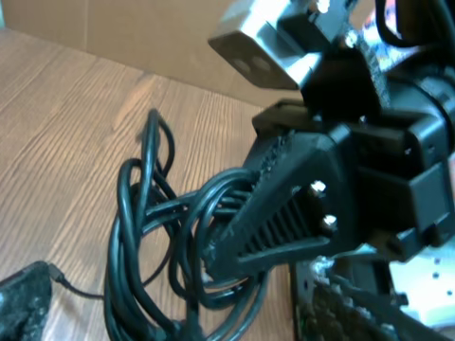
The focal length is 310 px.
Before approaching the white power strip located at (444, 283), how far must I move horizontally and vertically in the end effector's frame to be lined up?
24.8cm to the right; 15.4cm down.
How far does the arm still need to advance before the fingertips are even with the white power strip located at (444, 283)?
Approx. 14.6cm.
